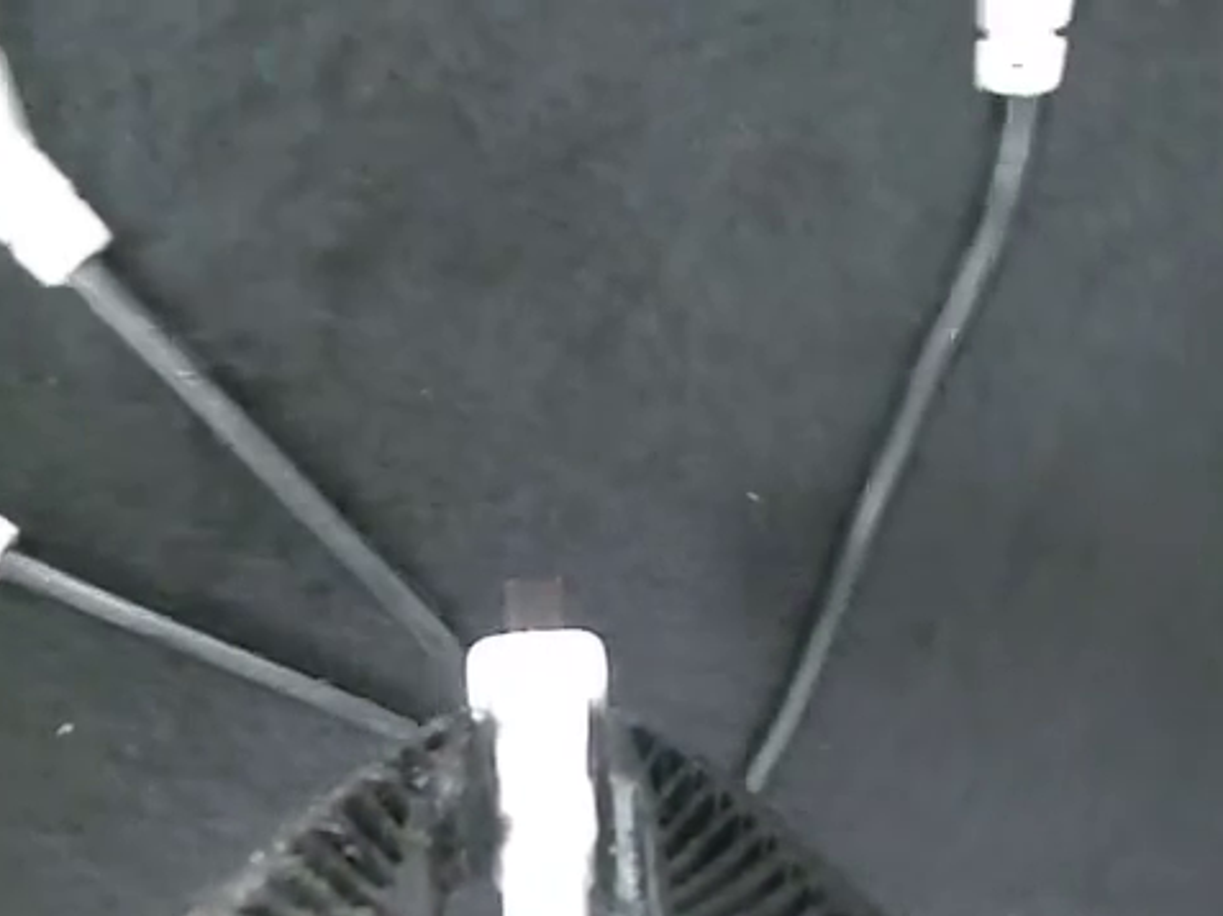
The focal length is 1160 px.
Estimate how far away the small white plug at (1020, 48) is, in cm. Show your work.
True size ≈ 1.1 cm
Edge pixels: (978, 48), (1065, 48)
Apparent size = 1065 − 978 = 87 px
Distance = focal length × true size ÷ apparent size = 1160 × 1.1 ÷ 87 = 14.7 cm
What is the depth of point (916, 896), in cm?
19.4
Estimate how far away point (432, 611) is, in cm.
17.6
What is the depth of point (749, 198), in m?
0.159
